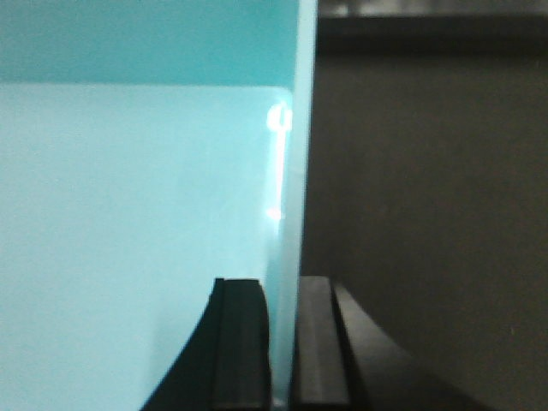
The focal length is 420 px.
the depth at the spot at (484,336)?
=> Maybe 437 millimetres.
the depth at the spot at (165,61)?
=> Maybe 208 millimetres.
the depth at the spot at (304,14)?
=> Maybe 120 millimetres.
